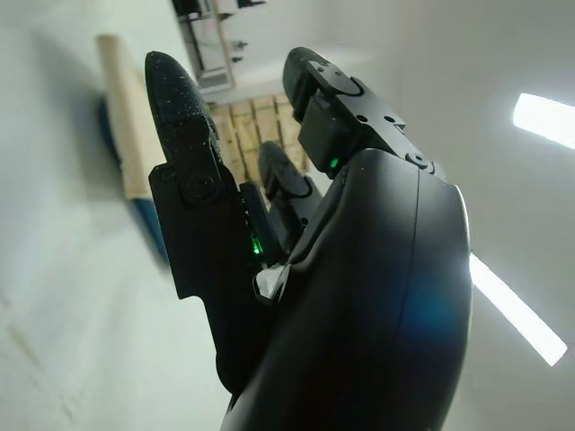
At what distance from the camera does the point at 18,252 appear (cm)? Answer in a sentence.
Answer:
The camera sees the point at 18,252 at a depth of 12.4 cm.
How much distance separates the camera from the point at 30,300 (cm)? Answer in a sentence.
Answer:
The depth of the point at 30,300 is 12.5 cm.
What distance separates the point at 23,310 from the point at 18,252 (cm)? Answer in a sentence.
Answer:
Going straight from the point at 23,310 to the point at 18,252 covers 2.7 cm.
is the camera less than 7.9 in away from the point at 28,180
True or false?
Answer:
True
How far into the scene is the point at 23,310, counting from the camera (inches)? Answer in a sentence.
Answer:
From the viewpoint of this photo, the point at 23,310 is 4.7 in away.
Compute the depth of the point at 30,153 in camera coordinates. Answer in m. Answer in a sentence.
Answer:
Along the camera's viewing axis, the point at 30,153 is 0.147 m out.
